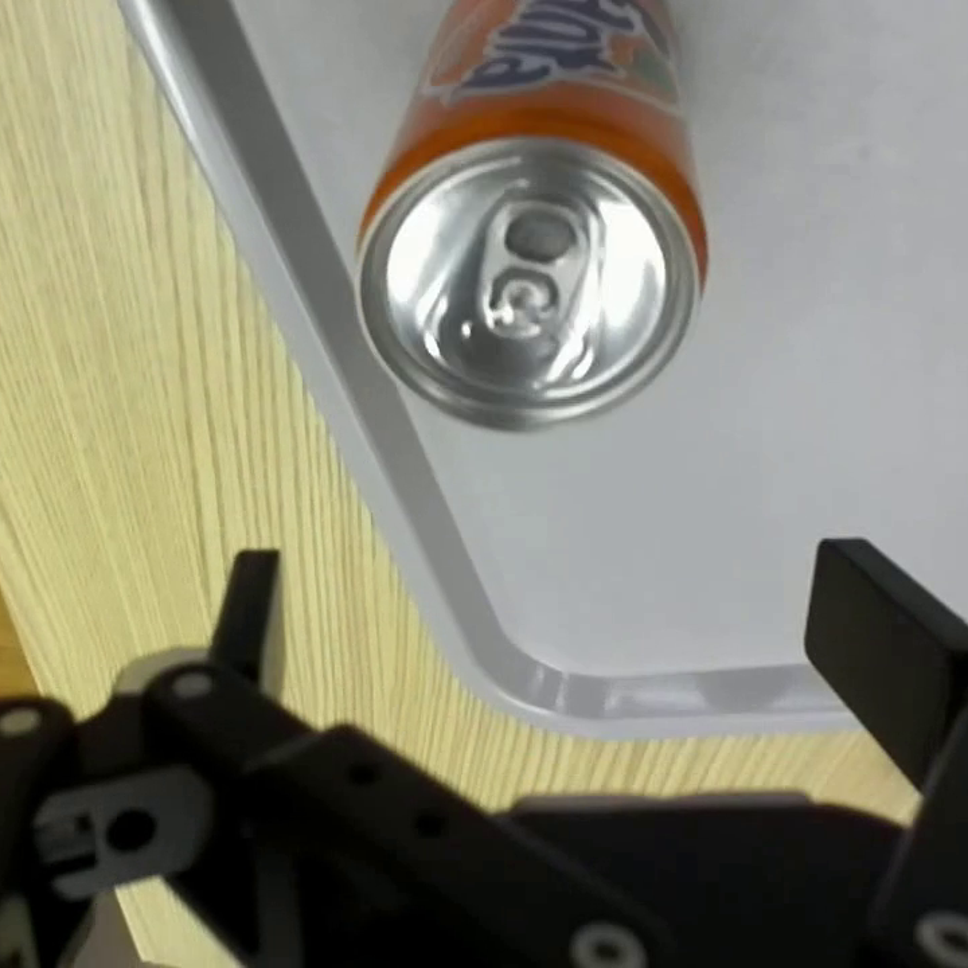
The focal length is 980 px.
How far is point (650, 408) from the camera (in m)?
0.289
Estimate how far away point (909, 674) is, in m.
0.129
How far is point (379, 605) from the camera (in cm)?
37.6
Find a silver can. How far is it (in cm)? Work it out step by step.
Pixel: (530, 266)
Edge pixels: (365, 321), (690, 239)
Span in the image = √((690 − 365)² + (321 − 239)²) = 335 px
Real span ≈ 5.3 cm
Depth = focal length × real span ÷ span in the image = 980 × 5.3 ÷ 335 = 15.5 cm
